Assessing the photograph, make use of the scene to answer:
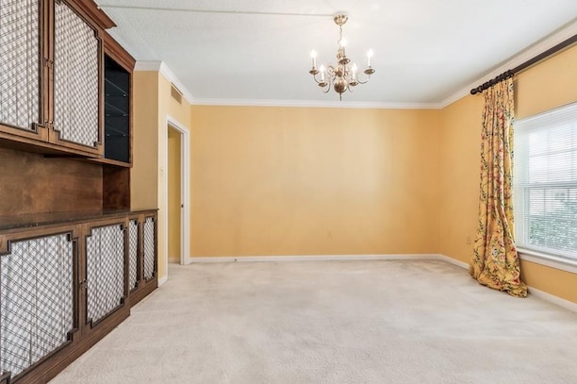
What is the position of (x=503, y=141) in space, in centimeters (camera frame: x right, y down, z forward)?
(262, -61, 336)

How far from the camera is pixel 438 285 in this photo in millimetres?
3455

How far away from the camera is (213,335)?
2.22m

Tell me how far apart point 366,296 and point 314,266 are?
134cm

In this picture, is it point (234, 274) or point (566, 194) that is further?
point (234, 274)

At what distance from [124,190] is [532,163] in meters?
4.67

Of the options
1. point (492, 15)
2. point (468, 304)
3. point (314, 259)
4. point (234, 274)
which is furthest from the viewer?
point (314, 259)

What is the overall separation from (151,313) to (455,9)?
3.88 m

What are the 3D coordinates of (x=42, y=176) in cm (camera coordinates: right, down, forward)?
(-205, -12, 227)

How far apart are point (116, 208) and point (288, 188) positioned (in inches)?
101

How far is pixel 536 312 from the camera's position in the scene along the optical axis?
2.67 metres

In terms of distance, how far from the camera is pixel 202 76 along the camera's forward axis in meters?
3.70

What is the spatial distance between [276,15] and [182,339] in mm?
2818

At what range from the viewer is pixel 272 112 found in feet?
15.4

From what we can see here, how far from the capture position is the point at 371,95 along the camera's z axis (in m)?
4.45

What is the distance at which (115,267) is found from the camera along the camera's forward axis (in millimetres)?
2389

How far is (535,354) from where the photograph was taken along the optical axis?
6.51ft

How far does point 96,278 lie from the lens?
6.92ft

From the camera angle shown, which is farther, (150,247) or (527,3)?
(150,247)

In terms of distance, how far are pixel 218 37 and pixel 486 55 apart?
2996mm

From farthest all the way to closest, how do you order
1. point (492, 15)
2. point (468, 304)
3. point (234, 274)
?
point (234, 274), point (468, 304), point (492, 15)

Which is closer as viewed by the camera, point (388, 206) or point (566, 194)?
point (566, 194)

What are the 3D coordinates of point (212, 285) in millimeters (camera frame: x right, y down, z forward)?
(-960, 1178, 3445)
